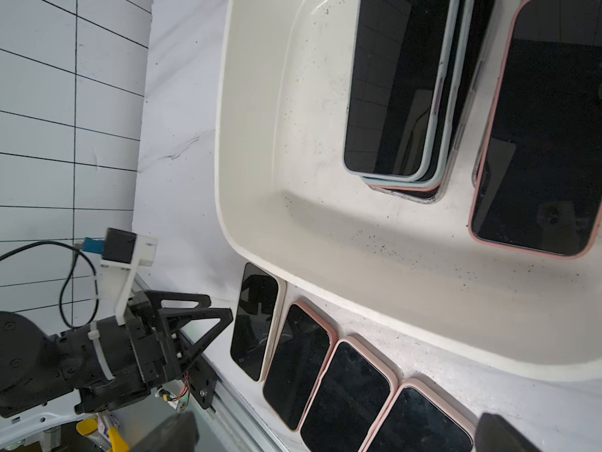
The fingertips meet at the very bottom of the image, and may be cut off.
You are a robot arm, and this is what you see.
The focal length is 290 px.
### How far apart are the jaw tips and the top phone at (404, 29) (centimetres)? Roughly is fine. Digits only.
24

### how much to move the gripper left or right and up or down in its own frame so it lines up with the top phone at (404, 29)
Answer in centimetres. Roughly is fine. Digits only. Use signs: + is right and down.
[5, -13]

